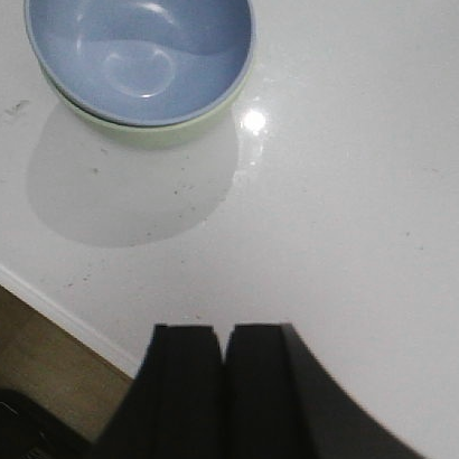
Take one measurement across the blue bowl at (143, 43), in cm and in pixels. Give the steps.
True size ≈ 12.9 cm
Edges: (31, 44), (252, 44)
Size in the image = 252 - 31 = 221 px
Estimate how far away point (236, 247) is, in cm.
35.3
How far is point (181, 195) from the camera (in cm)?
36.5
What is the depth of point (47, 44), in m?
0.331
